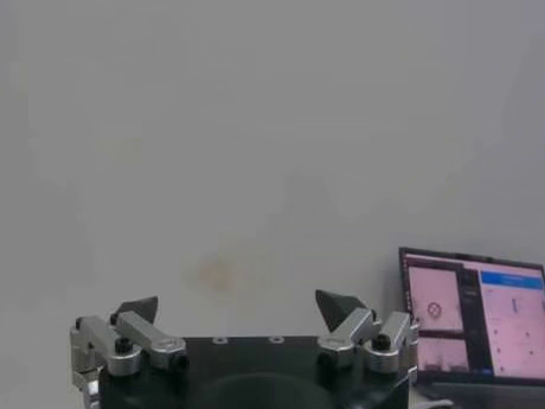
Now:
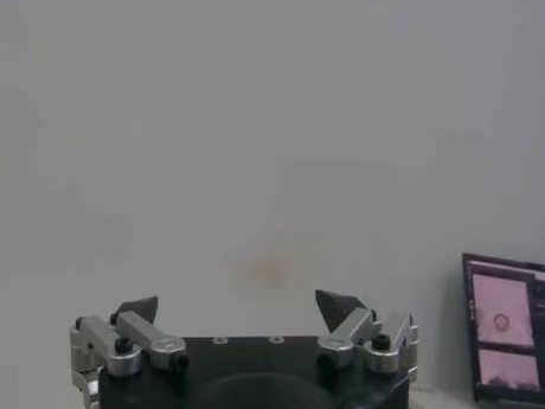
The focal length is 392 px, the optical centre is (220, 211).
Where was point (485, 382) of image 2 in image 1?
[421, 367]
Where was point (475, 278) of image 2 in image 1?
[411, 270]
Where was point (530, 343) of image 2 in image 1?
[459, 327]
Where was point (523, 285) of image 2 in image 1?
[453, 274]
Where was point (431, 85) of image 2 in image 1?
[364, 89]
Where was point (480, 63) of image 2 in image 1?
[407, 68]
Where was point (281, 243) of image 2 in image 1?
[226, 245]
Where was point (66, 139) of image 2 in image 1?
[1, 147]
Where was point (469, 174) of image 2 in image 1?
[402, 173]
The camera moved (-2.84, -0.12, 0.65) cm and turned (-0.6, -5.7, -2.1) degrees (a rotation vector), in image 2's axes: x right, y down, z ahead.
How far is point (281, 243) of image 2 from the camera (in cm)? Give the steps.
Same point in image 1: (226, 245)
Lens distortion: small
With the camera's turn undone = (226, 245) rotated by (0.6, 5.7, 2.1) degrees = (264, 242)
Parallax in x = 264 - 281 = -17 px
Pixels from centre = 264 - 220 = 44 px
Depth = (focal length · move right - pixels from centre · move ahead) / parallax = (392 · (-2.84) - 44 · 0.65) / (-17) = (-1113.28 - 28.6) / (-17) = -1141.88 / (-17) = 67.2 cm
